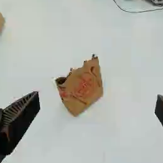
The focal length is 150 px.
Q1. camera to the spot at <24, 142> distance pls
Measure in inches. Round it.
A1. 40 in.

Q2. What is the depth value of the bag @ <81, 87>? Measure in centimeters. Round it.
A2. 103 cm.

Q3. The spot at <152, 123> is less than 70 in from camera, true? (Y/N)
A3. Y.

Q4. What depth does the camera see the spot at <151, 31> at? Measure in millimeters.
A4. 1837 mm.

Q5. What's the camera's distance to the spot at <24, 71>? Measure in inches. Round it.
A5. 57 in.

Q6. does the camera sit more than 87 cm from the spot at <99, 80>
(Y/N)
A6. Y.

